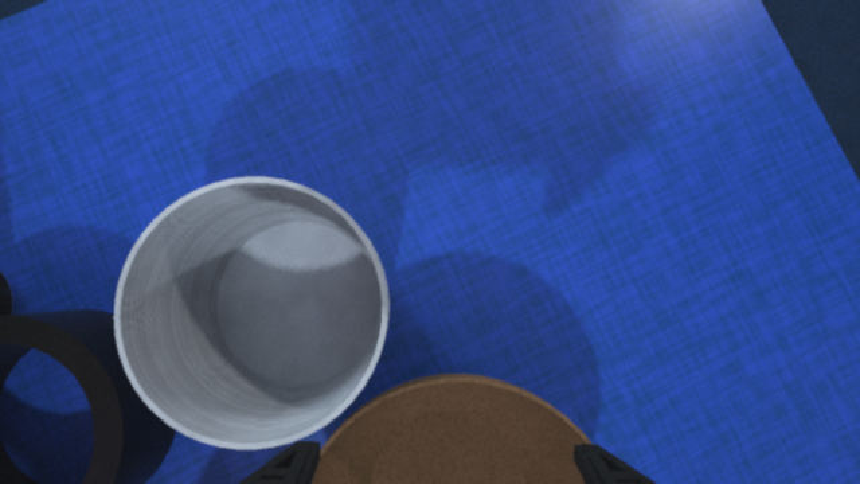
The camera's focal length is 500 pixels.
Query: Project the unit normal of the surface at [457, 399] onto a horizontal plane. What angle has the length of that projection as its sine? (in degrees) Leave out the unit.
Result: 50
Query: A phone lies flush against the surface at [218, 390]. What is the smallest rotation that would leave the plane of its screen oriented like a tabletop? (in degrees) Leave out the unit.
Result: 85
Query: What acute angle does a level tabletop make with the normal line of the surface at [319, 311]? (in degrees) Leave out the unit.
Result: 90
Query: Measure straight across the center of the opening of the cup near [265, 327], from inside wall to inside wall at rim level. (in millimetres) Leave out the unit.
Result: 91
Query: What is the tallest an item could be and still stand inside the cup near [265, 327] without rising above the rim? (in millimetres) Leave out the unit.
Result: 72
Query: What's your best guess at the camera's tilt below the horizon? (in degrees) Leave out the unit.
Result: 85
